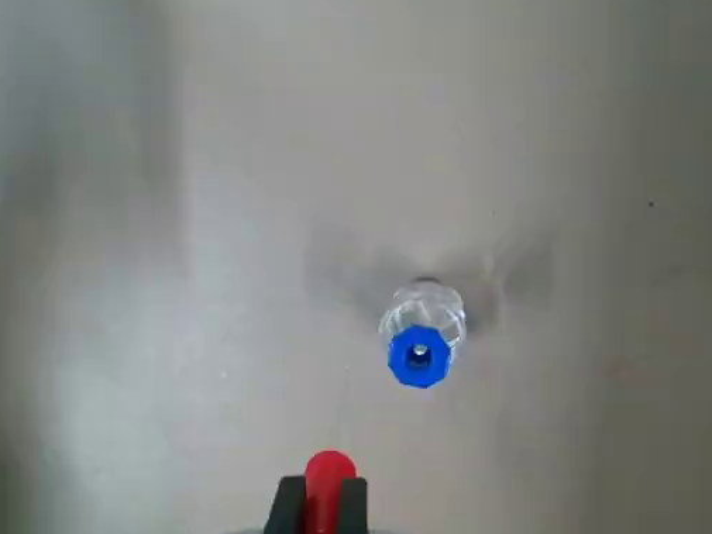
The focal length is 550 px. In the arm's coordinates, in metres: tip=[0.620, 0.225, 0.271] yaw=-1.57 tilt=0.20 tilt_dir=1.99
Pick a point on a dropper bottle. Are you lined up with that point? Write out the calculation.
Dropper bottle: pixel (420, 334)
Going straight down, the gripper lands at: (391, 356)
Error right in the image ≈ 0.015 m
Error up in the image ≈ 0.013 m
Image right, in the arm's axes = (cos(yaw), sin(yaw)) = (cos(-1.57), sin(-1.57)) = (0.001, -1.000)
Image up, in the arm's axes = (-sin(yaw), cos(yaw)) = (1.000, 0.001)
Move = error right * image right + error up * image up = 0.015 * (0.001, -1.000) + 0.013 * (1.000, 0.001) = (0.013, -0.015) m
Goal = tip + move = (0.620, 0.225) + (0.013, -0.015) = (0.633, 0.210) m
Distance to move = sqrt(0.013^2 + (-0.015)^2) = 0.01985 m
Lined up (within 0.02 m)? 0.01985 < 0.02, so yes
